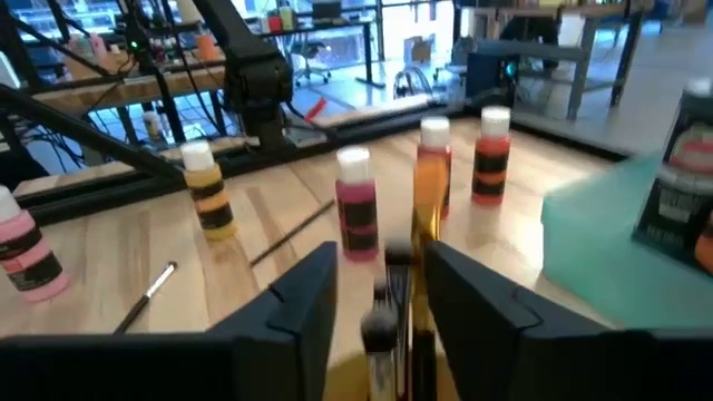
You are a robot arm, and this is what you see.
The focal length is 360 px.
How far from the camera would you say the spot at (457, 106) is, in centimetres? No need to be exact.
about 66 centimeters
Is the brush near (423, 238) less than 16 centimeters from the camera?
yes
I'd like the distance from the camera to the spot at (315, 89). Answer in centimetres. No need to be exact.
about 454 centimeters
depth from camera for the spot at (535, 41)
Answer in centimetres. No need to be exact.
about 323 centimeters
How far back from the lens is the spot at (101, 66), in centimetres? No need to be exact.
about 136 centimeters
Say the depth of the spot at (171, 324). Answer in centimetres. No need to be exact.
about 28 centimeters
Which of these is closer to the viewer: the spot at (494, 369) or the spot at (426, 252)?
the spot at (494, 369)
